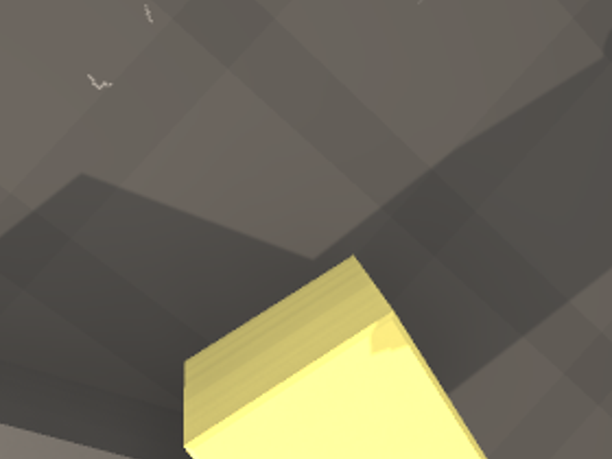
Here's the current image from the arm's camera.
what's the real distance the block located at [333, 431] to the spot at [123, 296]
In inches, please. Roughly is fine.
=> 2
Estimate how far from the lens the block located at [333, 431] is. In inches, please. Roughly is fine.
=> 6
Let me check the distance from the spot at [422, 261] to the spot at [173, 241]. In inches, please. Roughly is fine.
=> 2
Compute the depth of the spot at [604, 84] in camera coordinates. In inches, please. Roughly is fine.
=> 7
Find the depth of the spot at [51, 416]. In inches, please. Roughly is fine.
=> 6
